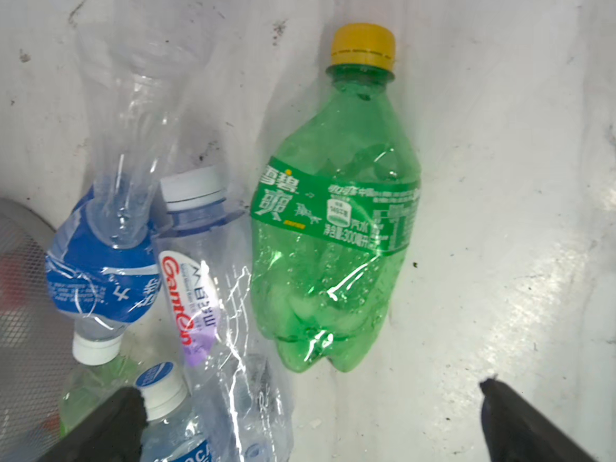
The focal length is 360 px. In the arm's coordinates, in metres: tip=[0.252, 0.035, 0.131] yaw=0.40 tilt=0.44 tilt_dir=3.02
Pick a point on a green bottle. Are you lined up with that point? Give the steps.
Green bottle: at (334, 232)
Spot straight below the gripper: (367, 274)
Gap right in the picture ≈ -0.015 m
Gap up in the picture ≈ 0.017 m
Picture right, in the arm's axes = (cos(yaw), sin(yaw)) = (cos(0.40), sin(0.40)) = (0.921, 0.389)
Picture up, in the arm's axes = (-sin(yaw), cos(yaw)) = (-0.389, 0.921)
Move = gap right × picture right + gap up × picture up = -0.015 × (0.921, 0.389) + 0.017 × (-0.389, 0.921) = (-0.020, 0.010) m
Target = tip + move = (0.252, 0.035) + (-0.020, 0.010) = (0.232, 0.045) m
Length of the move = √((-0.020)² + 0.010²) = 0.022 m
Lined up (within 0.02 m)? 0.022 ≥ 0.02, so no
